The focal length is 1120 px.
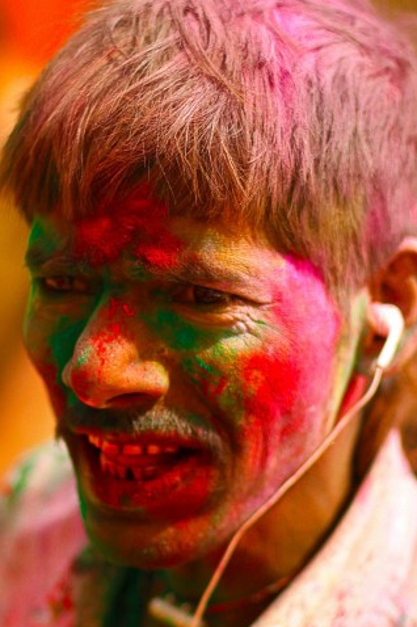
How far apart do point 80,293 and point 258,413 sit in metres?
0.26

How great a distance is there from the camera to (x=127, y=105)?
4.18 ft

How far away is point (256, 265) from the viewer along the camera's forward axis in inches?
50.9

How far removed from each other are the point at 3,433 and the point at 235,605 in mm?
2288

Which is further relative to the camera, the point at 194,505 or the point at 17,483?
the point at 17,483

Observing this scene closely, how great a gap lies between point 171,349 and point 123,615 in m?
0.56

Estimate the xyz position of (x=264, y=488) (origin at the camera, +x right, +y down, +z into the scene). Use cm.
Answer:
(7, 21, 137)

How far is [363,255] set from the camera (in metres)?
1.38

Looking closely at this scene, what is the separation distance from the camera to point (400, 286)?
1451 millimetres

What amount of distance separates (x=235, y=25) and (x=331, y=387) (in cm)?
45

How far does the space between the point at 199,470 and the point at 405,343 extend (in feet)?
1.09

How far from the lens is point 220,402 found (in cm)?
131

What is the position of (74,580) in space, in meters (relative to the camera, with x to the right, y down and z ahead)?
(-0.20, 0.41, 1.70)

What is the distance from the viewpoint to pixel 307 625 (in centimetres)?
139

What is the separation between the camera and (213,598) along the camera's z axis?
1.54 meters

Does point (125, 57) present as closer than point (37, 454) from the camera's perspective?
Yes

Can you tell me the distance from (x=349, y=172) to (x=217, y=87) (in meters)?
0.19

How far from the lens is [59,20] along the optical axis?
1680mm

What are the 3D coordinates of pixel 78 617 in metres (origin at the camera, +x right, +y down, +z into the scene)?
(-0.19, 0.45, 1.66)

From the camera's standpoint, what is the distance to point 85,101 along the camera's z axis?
4.26 feet

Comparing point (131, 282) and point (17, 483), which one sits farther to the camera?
point (17, 483)
